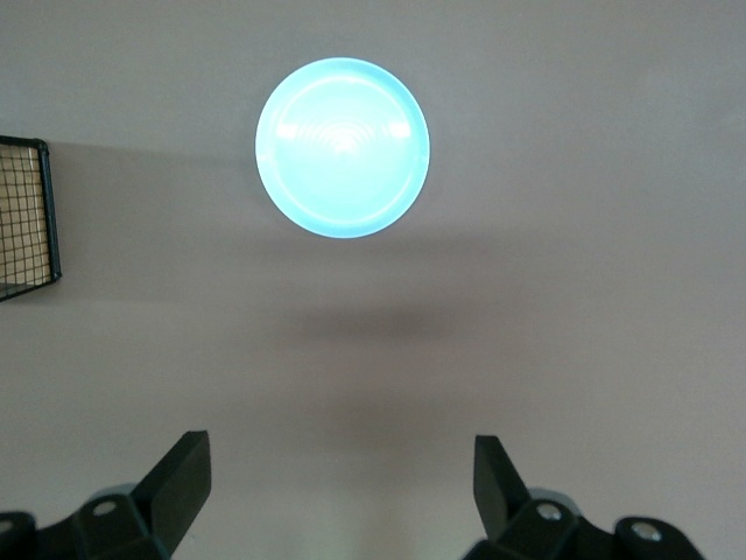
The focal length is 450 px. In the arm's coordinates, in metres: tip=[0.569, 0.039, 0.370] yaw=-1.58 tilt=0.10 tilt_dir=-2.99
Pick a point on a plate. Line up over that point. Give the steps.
Plate: pixel (343, 140)
Where the gripper would land: (358, 266)
Error right in the image ≈ -0.014 m
Error up in the image ≈ 0.140 m
Image right, in the arm's axes = (cos(yaw), sin(yaw)) = (cos(-1.58), sin(-1.58)) = (-0.009, -1.000)
Image up, in the arm's axes = (-sin(yaw), cos(yaw)) = (1.000, -0.009)
Move = error right × image right + error up × image up = -0.014 × (-0.009, -1.000) + 0.140 × (1.000, -0.009) = (0.140, 0.013) m
Goal = tip + move = (0.569, 0.039) + (0.140, 0.013) = (0.709, 0.052) m
Length of the move = √(0.140² + 0.013²) = 0.141 m
Lined up before moving (within 0.02 m)? 0.141 ≥ 0.02, so no
